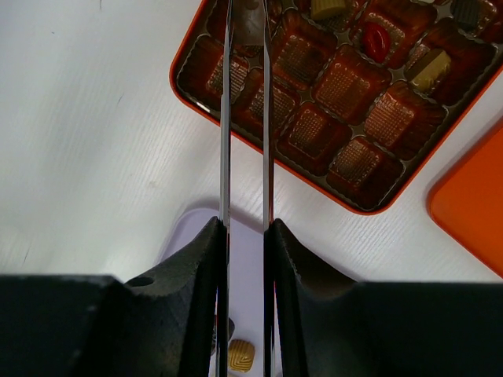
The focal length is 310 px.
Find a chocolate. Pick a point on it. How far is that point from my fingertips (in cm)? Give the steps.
Where the fingertips would meet: pixel (246, 225), depth ~ 14.9 cm
Chocolate: pixel (434, 66), depth ~ 21.8 cm
Ahead = object depth - fingertip depth = 21.8 - 14.9 = 6.9 cm
Right of the fingertips ~ 13.3 cm
Down from the fingertips ~ -10.5 cm
Distance = sqrt(ahead**2 + right**2 + down**2) = sqrt(6.9**2 + 13.3**2 + (-10.5)**2) = 18.3 cm
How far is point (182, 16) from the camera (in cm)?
25.9
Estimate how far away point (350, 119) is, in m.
0.242
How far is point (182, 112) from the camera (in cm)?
27.9
